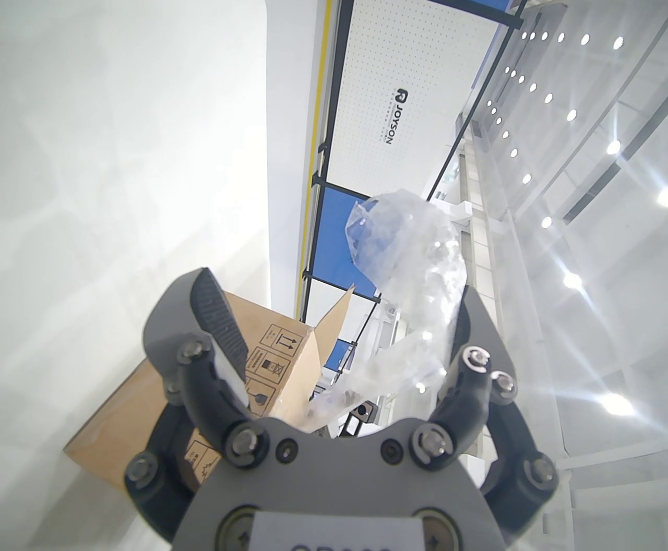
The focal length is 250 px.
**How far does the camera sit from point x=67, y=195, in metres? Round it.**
0.15 m.

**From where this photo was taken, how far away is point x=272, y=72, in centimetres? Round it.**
127 cm.

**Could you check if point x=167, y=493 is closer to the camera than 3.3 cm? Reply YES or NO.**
NO.

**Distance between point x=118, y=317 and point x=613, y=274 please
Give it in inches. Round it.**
221 in.

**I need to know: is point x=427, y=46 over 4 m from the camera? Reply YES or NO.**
NO.

